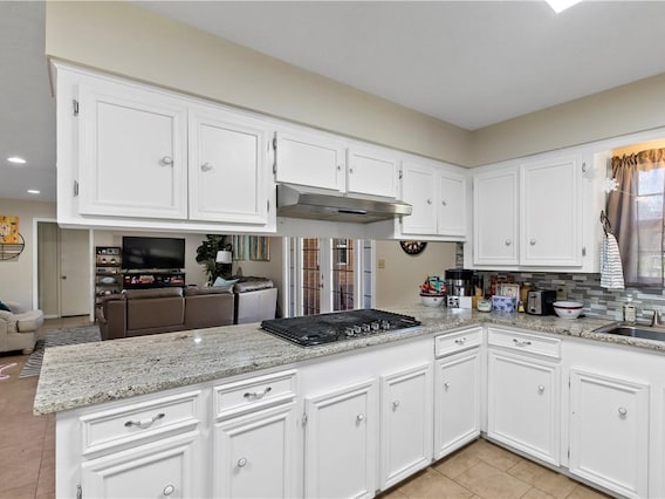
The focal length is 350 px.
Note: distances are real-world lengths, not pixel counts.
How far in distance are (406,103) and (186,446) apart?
2.42 m

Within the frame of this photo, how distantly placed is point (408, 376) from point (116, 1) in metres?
2.34

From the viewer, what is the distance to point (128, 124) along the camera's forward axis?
162 centimetres

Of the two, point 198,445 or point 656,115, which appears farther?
point 656,115

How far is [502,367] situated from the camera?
7.88 ft

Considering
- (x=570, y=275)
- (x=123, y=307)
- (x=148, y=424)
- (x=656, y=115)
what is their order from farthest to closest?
(x=123, y=307)
(x=570, y=275)
(x=656, y=115)
(x=148, y=424)

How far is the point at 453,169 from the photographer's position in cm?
296

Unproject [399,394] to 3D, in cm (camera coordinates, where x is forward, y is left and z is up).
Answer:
(201, -39, -84)

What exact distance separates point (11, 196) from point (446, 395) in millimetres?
8136

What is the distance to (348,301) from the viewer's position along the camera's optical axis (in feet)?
11.2

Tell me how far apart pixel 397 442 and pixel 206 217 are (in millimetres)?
1637

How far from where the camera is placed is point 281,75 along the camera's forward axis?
2.02 metres

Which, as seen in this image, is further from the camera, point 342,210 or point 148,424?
point 342,210

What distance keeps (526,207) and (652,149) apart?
86 cm

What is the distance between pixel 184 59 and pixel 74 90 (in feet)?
1.62

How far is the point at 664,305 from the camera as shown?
2.21m

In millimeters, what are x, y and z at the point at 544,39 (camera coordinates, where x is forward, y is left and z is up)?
(1726, -1080, 1066)

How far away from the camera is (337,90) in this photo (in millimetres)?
2243

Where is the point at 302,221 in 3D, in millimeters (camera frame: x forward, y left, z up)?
(2486, 206, 195)

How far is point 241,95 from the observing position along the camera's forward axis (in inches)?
74.5

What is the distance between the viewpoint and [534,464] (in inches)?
88.0

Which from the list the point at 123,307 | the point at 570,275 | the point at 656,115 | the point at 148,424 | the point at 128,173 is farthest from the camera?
the point at 123,307

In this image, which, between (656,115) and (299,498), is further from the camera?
(656,115)
